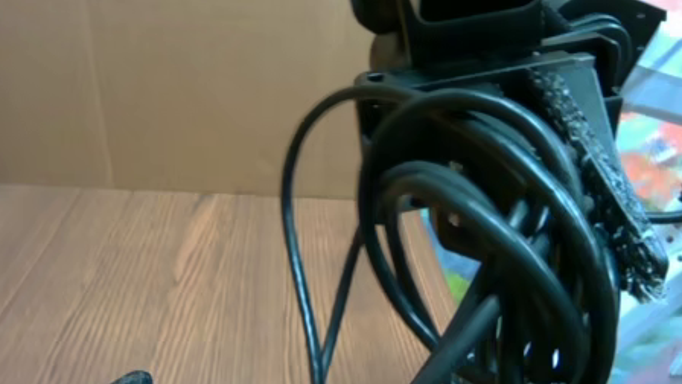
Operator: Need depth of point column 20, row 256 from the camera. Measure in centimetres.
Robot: Roughly 74.2 cm
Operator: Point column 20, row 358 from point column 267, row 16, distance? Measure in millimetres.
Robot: Roughly 584 mm
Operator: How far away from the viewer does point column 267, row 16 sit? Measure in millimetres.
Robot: Roughly 797 mm
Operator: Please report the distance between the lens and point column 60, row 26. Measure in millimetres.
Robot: Roughly 785 mm
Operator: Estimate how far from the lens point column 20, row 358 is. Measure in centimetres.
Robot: Roughly 58.7 cm
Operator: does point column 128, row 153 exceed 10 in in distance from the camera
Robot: Yes
